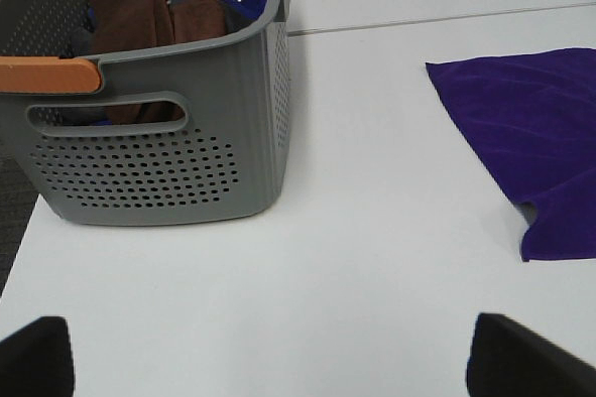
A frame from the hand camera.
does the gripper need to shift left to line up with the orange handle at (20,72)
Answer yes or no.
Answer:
Yes.
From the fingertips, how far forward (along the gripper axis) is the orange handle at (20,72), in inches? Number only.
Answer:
10.2
